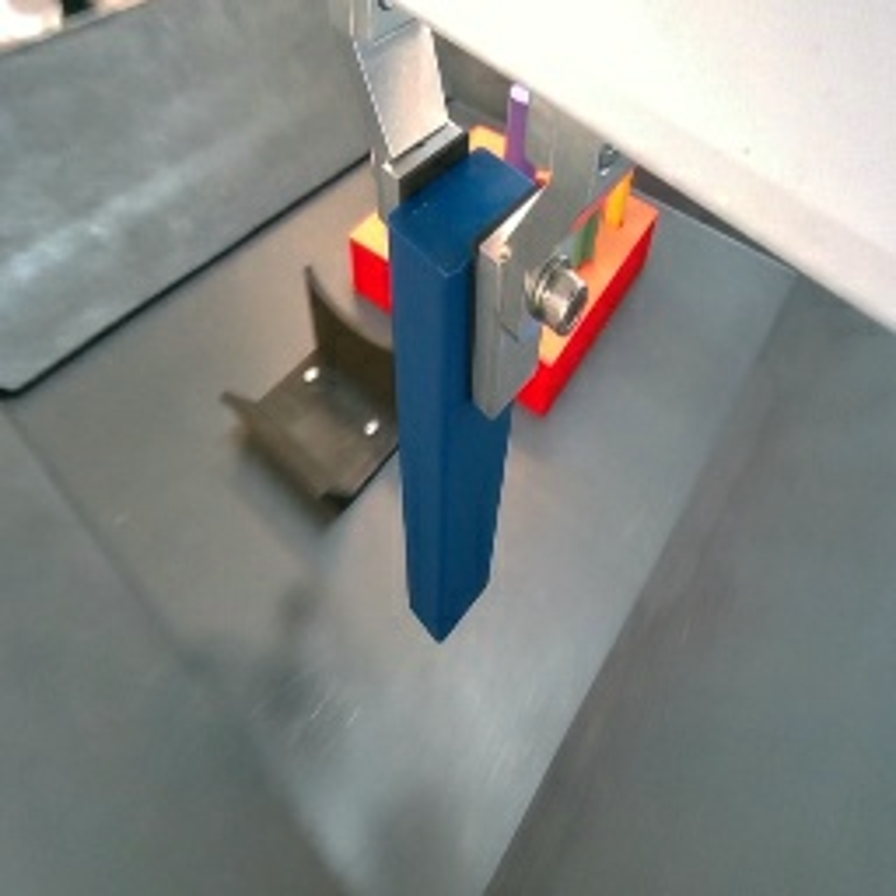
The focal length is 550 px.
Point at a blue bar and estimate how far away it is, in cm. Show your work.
Pixel: (453, 456)
Edge pixels: (423, 620), (464, 163)
Apparent span = √((464 − 423)² + (620 − 163)²) = 459 px
True span ≈ 14.4 cm
Depth = focal length × true span / apparent span = 550 × 14.4 / 459 = 17.3 cm
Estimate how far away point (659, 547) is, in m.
0.42
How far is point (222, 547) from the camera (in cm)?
41.5
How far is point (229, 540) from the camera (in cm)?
41.8
